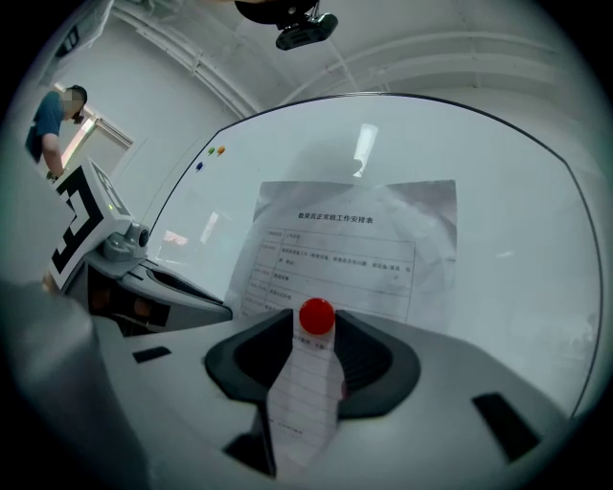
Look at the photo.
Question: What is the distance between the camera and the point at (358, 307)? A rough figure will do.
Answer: 11 centimeters

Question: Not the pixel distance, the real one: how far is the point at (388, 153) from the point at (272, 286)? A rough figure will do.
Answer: 21 centimeters

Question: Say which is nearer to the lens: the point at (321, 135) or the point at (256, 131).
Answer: The point at (321, 135)

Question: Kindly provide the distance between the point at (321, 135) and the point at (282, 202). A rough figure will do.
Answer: 14 centimeters

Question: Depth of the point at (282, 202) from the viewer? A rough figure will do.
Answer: 18 centimeters

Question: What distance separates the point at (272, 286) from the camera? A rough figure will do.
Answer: 14 centimeters

